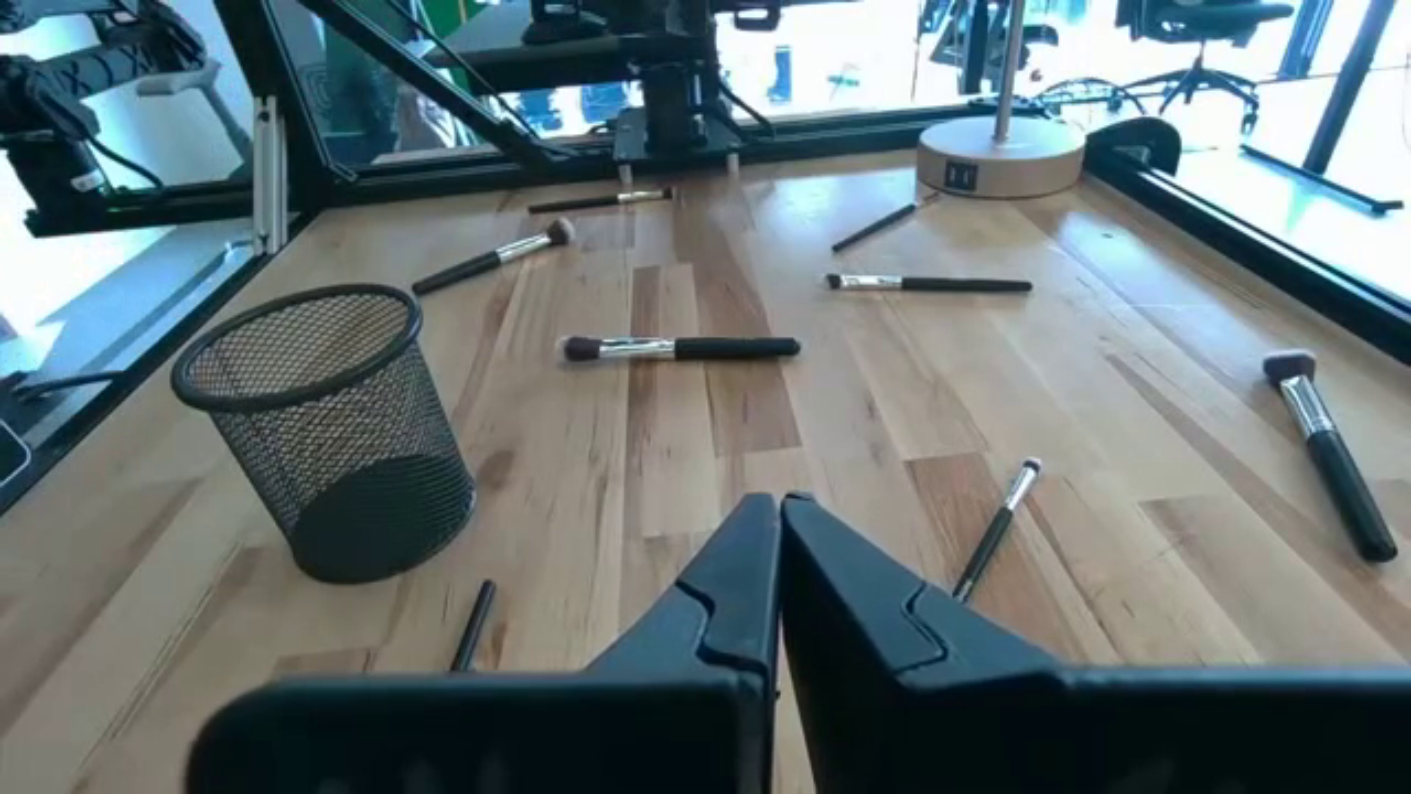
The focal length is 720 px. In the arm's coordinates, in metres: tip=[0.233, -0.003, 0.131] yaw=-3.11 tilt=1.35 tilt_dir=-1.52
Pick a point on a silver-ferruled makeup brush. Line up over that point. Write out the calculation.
Silver-ferruled makeup brush: at (580, 349)
Going straight down, the gripper lands: below the image
Offset right in the image ≈ -0.110 m
Offset up in the image ≈ 0.295 m
Image right, in the arm's axes = (cos(yaw), sin(yaw)) = (cos(-3.11), sin(-3.11)) = (-1.000, -0.032)
Image up, in the arm's axes = (-sin(yaw), cos(yaw)) = (0.032, -1.000)
Move = offset right × image right + offset up × image up = -0.110 × (-1.000, -0.032) + 0.295 × (0.032, -1.000) = (0.119, -0.291) m
Target = tip + move = (0.233, -0.003) + (0.119, -0.291) = (0.352, -0.294) m
Length of the move = √(0.119² + (-0.291)²) = 0.314 m
Lined up to begin with (within 0.02 m)? 0.314 ≥ 0.02, so no
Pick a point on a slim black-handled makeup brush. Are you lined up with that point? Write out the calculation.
Slim black-handled makeup brush: at (1290, 365)
Going straight down, the gripper lands: below the image
Offset right in the image ≈ 0.260 m
Offset up in the image ≈ 0.225 m
Image right, in the arm's axes = (cos(yaw), sin(yaw)) = (cos(-3.11), sin(-3.11)) = (-1.000, -0.032)
Image up, in the arm's axes = (-sin(yaw), cos(yaw)) = (0.032, -1.000)
Move = offset right × image right + offset up × image up = 0.260 × (-1.000, -0.032) + 0.225 × (0.032, -1.000) = (-0.253, -0.233) m
Target = tip + move = (0.233, -0.003) + (-0.253, -0.233) = (-0.020, -0.236) m
Length of the move = √((-0.253)² + (-0.233)²) = 0.344 m
Lined up (within 0.02 m)? 0.344 ≥ 0.02, so no
